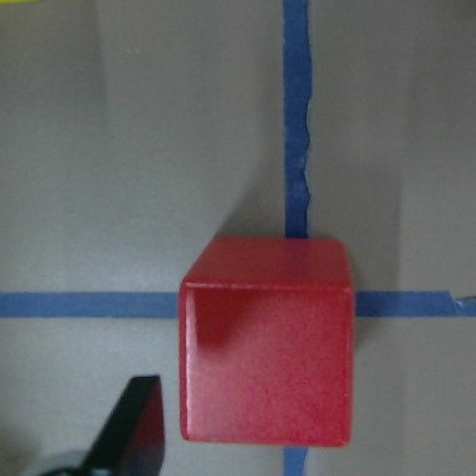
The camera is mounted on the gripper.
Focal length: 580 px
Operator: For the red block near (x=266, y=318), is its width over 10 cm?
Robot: No.
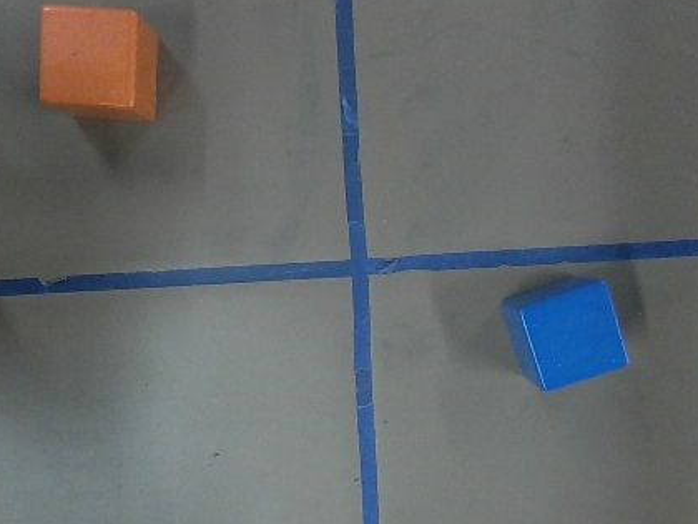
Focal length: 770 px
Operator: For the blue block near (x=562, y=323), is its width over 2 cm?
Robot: Yes.
